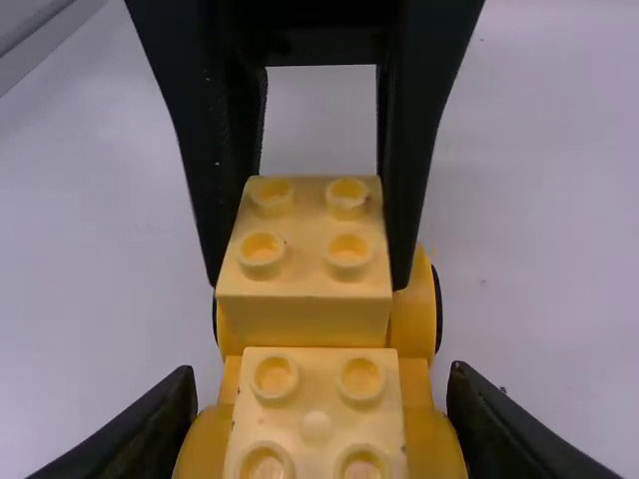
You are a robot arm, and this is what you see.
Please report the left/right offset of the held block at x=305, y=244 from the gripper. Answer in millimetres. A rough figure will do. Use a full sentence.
In the left-right direction, the held block at x=305, y=244 is displaced from the claw by 4 mm left.

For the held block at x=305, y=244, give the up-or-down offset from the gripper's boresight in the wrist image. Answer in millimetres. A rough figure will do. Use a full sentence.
In the end effector frame, the vertical misalignment between the approach axis and the held block at x=305, y=244 is 39 mm up.

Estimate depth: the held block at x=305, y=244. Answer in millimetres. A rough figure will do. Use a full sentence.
Measured from the camera, the held block at x=305, y=244 is 78 mm away.

